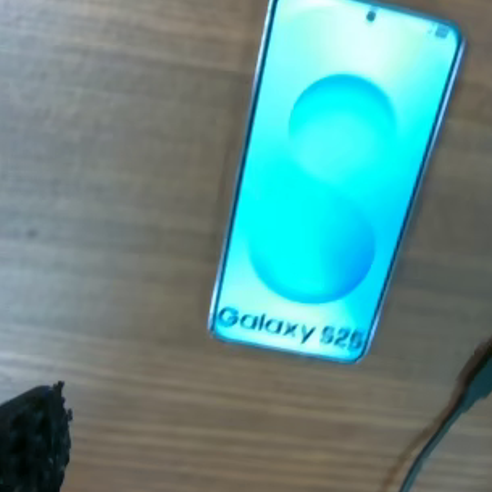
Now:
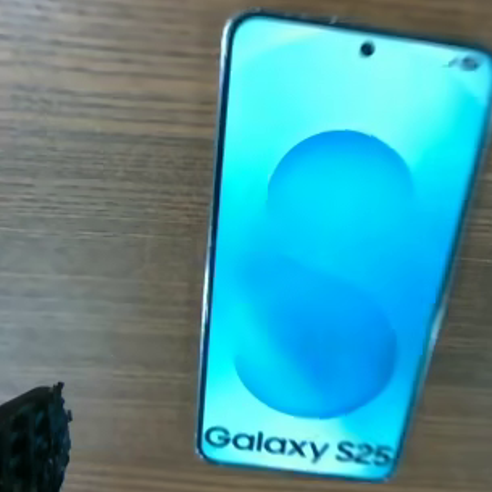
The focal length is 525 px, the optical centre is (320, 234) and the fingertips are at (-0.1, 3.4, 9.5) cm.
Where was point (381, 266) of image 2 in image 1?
[367, 183]
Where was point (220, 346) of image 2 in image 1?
[240, 236]
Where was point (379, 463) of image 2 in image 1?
[353, 347]
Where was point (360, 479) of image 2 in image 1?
[337, 361]
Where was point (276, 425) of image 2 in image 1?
[276, 308]
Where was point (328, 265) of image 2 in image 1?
[330, 179]
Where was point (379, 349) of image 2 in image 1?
[361, 250]
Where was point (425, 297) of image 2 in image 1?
[397, 210]
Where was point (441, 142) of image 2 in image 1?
[417, 91]
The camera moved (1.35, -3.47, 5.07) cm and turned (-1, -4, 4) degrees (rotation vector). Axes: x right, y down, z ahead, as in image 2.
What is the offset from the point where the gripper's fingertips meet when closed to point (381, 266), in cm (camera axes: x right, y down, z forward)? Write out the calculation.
Same point in image 1: (367, 183)
Lens distortion: small
Corrected for the turn = (367, 183) rotated by (1, 4, -4) degrees = (400, 169)
Disparity in y = 169 - 266 = -97 px
Pixels from centre = 169 - 234 = -65 px
Depth = (focal length * move down - pixels from centre * move ahead) / disparity = (525 * (-3.47) - (-65) * 5.07) / (-97) = (-1821.75 - (-329.55)) / (-97) = -1492.2 / (-97) = 15.4 cm
Right of the camera = (x - centre x) * depth / focal length = (381 - 320) * 15.4 / 525 = 1.8 cm
Down from the camera = (y - centre y) * depth / focal length = (266 - 234) * 15.4 / 525 = 0.9 cm
Offset = (right, down, depth) - fingertips = (1.8, 0.9, 15.4) - (-0.1, 3.4, 9.5) = (1.9, -2.5, 5.9) cm
Would closing now pinch that exact spot? no
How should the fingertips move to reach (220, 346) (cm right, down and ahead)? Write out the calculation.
Same point in image 1: (240, 236)
Lens distortion: small
Corrected for the turn = (240, 236) rotated by (1, 4, -4) degrees = (277, 231)
Disparity in y = 231 - 346 = -115 px
Pixels from centre = 231 - 234 = -3 px
Depth = (focal length * move down - pixels from centre * move ahead) / disparity = (525 * (-3.47) - (-3) * 5.07) / (-115) = (-1821.75 - (-15.21)) / (-115) = -1806.54 / (-115) = 15.7 cm
Right of the camera = (x - centre x) * depth / focal length = (220 - 320) * 15.7 / 525 = -3.0 cm
Down from the camera = (y - centre y) * depth / focal length = (346 - 234) * 15.7 / 525 = 3.3 cm
Offset = (right, down, depth) - fingertips = (-3.0, 3.3, 15.7) - (-0.1, 3.4, 9.5) = (-2.9, -0.1, 6.2) cm
Would closing now pinch that exact spot? no
